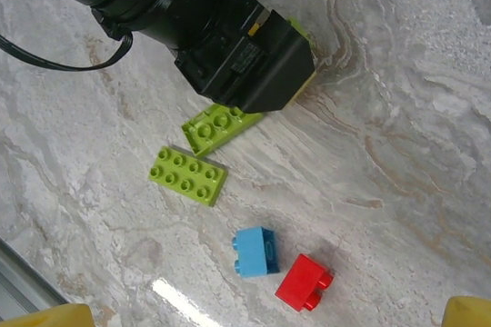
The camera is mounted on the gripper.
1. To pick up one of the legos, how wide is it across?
I'd say 3.3 cm.
